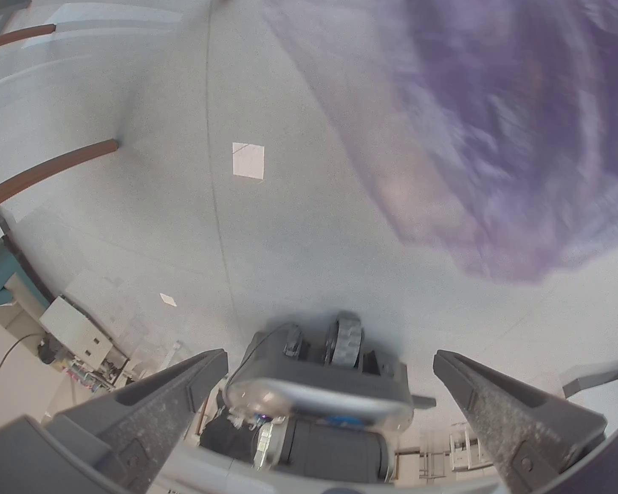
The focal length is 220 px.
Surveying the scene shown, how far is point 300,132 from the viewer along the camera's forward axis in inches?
11.24

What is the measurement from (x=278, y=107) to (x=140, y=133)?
0.922 feet

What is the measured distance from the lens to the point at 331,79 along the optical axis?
0.23m

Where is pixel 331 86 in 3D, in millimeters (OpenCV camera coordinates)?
(25, -201, 239)

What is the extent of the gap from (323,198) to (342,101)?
0.14 metres

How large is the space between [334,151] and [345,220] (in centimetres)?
11.3

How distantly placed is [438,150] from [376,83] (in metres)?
0.12

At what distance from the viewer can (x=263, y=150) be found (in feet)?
1.02

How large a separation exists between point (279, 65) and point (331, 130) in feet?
0.36

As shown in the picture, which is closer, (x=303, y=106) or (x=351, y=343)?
(x=303, y=106)

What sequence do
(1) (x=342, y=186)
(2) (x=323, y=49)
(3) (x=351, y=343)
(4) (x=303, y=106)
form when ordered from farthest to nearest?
(3) (x=351, y=343) → (1) (x=342, y=186) → (4) (x=303, y=106) → (2) (x=323, y=49)

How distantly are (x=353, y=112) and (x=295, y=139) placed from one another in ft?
0.29

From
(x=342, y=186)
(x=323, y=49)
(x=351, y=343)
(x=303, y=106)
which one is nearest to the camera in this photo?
(x=323, y=49)

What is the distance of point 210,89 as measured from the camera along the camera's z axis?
0.870 feet

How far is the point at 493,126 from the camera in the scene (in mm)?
206

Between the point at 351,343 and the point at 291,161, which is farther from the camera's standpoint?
the point at 351,343

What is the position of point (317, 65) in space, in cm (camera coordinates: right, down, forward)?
(0.7, -22.4, 22.5)

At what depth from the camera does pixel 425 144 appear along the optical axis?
253 millimetres

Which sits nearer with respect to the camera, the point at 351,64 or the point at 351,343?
the point at 351,64

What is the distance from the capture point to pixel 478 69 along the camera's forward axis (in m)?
0.17

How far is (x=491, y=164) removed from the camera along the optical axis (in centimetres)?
23.7

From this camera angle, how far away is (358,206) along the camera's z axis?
0.34m

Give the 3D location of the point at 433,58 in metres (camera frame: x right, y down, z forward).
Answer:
(0.138, -0.217, 0.181)
